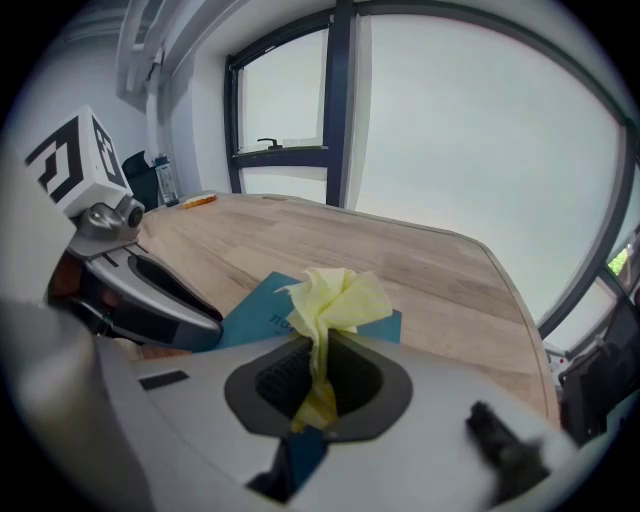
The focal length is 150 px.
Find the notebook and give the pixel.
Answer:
[258,312]

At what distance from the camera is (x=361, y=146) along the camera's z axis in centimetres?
63.9

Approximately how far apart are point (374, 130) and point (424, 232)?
1.935 feet

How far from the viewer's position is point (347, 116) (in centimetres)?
52.0

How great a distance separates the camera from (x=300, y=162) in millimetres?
766

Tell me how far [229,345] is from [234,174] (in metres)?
1.386

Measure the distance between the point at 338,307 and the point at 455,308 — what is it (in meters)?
0.156

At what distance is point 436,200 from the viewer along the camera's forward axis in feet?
1.930

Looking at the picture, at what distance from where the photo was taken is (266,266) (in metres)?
0.201

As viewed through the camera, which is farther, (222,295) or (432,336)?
(222,295)

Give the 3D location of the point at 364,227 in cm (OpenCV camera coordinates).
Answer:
(9.0, -6.3, 31.8)

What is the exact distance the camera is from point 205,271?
184 mm

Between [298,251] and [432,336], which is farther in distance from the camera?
[298,251]

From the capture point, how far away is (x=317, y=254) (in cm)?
22.8

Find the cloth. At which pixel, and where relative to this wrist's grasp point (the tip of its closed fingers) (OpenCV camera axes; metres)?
(335, 298), offset (0.016, -0.023, 0.001)

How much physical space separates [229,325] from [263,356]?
76 mm

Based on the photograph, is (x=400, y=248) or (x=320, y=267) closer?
(x=320, y=267)

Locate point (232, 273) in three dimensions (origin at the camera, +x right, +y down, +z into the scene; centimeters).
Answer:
(-12.1, 2.3, 18.5)

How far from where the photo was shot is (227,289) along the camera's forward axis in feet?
0.529
